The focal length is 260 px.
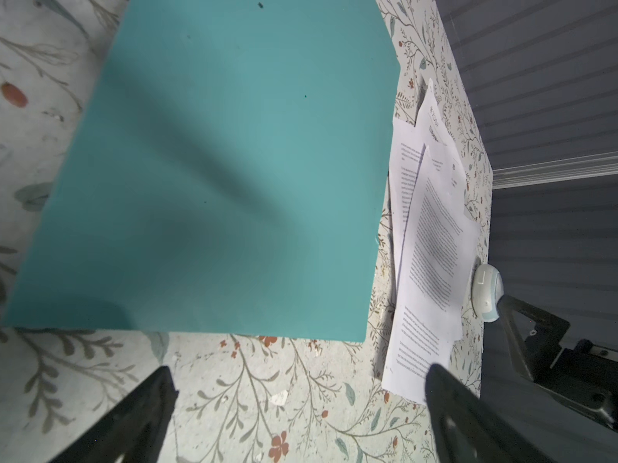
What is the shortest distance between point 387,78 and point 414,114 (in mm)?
91

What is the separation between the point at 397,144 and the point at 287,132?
7.57 inches

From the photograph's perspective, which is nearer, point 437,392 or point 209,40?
point 437,392

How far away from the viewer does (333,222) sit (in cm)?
21.3

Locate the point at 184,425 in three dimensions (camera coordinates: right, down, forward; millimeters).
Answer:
(-65, 95, 133)

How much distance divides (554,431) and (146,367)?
77.5cm

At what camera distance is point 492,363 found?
0.641 metres

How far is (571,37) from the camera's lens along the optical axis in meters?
0.467

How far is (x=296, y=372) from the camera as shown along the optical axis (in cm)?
19.0

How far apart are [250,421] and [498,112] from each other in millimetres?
759

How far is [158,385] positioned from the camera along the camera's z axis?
82 millimetres

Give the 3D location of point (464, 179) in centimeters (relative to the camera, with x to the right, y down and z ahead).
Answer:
(29.9, -9.4, 51.6)

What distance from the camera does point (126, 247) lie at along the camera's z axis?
103 millimetres

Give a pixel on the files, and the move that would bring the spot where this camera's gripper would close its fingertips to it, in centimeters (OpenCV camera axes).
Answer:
(432,240), offset (18.7, -3.9, 30.0)

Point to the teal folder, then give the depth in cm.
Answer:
(227,180), 13.6 cm

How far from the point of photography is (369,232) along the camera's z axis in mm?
263

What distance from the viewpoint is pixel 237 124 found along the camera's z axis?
0.140 meters
